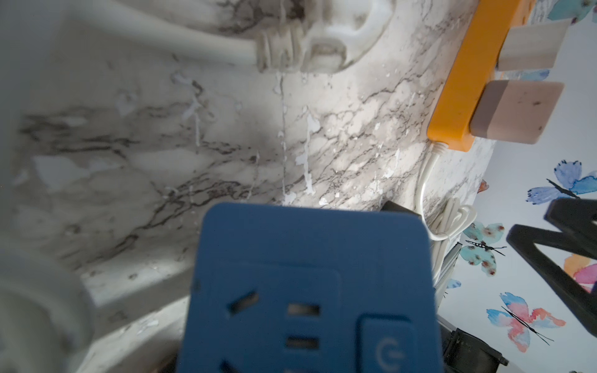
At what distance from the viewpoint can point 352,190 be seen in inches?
6.27

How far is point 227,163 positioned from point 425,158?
228 mm

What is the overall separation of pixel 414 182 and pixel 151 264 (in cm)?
24.5

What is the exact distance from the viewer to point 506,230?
551 mm

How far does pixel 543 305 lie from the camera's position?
550 mm

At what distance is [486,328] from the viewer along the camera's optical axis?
26.75 inches

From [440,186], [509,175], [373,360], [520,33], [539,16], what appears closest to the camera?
[373,360]

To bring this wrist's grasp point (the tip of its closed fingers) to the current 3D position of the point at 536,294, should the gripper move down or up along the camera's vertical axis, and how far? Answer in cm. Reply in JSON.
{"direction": "down", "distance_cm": 20.8}

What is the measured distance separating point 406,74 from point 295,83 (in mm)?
107

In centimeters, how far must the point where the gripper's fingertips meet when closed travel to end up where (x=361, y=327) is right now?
4.8

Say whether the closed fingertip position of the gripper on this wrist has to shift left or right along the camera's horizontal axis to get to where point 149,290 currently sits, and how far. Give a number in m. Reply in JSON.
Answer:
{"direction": "left", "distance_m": 0.062}

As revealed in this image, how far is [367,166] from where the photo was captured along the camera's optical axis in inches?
6.42

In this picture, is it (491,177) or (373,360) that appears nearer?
(373,360)

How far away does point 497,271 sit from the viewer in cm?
59.9

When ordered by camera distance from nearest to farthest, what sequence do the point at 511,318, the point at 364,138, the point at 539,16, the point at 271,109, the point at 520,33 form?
the point at 271,109 → the point at 364,138 → the point at 520,33 → the point at 539,16 → the point at 511,318

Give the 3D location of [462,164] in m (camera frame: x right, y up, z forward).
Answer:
(0.269, 0.040, 0.348)

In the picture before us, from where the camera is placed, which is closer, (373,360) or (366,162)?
(373,360)

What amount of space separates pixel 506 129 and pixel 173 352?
267mm

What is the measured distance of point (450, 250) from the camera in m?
0.554

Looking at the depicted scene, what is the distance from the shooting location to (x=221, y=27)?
0.240ft

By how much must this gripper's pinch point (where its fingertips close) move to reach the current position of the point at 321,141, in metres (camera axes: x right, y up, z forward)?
(0.012, 0.077, 0.027)

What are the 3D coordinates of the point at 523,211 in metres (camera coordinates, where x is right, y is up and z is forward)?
(0.548, -0.048, 0.515)

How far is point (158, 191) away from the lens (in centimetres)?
7.7

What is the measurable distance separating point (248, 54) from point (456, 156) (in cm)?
34.3

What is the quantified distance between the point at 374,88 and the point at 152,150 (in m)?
0.130

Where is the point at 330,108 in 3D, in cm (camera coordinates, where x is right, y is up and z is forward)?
(1.7, 4.3, 11.9)

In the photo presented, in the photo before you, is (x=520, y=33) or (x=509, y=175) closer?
(x=520, y=33)
